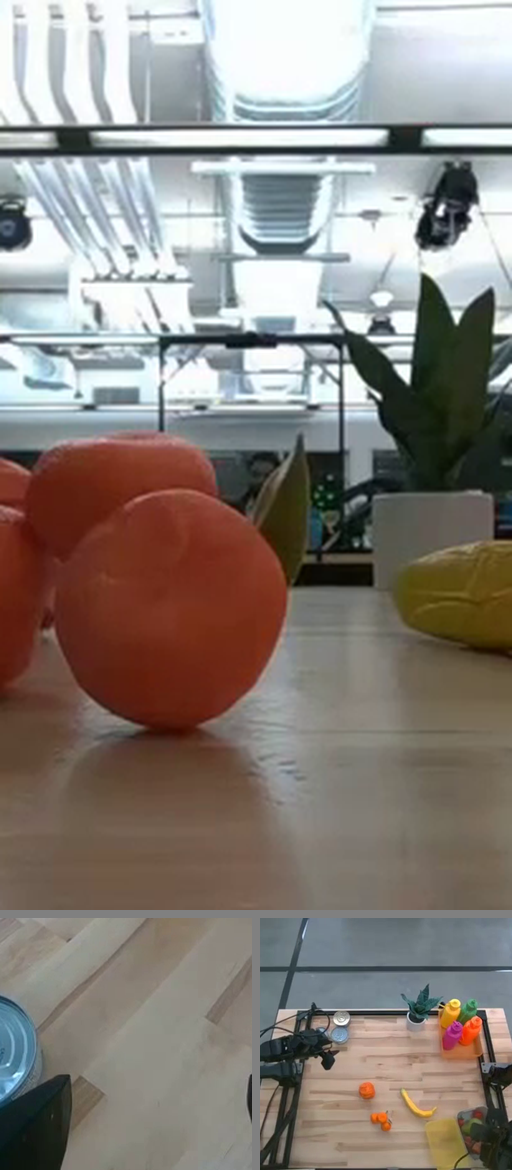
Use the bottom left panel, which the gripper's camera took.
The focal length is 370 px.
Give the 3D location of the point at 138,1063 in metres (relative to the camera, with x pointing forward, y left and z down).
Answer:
(0.264, -0.009, 0.014)

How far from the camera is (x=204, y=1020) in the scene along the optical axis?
0.282 metres

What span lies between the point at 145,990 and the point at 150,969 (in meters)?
0.022

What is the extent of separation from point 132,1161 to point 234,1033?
0.401ft

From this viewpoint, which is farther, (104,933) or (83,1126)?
(104,933)

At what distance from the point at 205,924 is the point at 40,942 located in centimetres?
14.8

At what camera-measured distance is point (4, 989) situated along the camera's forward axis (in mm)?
287

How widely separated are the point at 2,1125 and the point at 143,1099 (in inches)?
7.29

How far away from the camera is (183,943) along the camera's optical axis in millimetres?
315

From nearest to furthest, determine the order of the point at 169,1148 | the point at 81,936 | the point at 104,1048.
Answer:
the point at 169,1148 → the point at 104,1048 → the point at 81,936

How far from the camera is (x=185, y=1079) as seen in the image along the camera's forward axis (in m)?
0.260

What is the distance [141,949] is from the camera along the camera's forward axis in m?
0.310

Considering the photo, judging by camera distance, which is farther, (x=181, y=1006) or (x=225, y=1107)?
(x=181, y=1006)

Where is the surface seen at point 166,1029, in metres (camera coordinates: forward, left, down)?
(0.277, -0.031, -0.011)

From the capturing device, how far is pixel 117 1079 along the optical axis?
0.258m

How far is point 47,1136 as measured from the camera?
8.4 cm

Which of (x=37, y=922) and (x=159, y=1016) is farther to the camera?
(x=37, y=922)

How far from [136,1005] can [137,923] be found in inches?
3.43

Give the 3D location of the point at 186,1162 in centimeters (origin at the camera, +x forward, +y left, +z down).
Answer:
(23.6, -3.9, 7.6)

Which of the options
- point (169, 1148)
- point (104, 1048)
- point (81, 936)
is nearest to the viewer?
point (169, 1148)

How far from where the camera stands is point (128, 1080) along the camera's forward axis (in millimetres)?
258

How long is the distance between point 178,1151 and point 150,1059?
0.067 meters

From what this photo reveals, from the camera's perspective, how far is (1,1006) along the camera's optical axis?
243 millimetres
